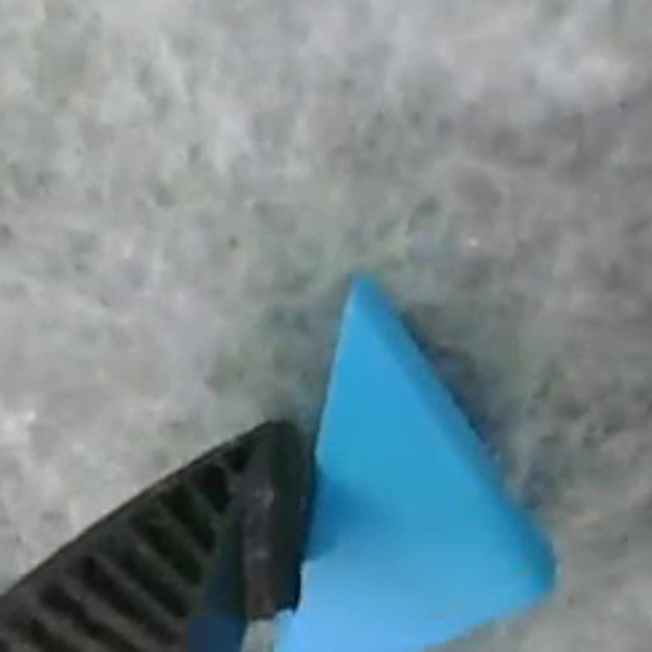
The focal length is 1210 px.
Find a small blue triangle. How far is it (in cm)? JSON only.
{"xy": [401, 500], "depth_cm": 11.4}
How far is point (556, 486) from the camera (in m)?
0.12
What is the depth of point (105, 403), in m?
0.12
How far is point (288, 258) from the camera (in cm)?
11.2
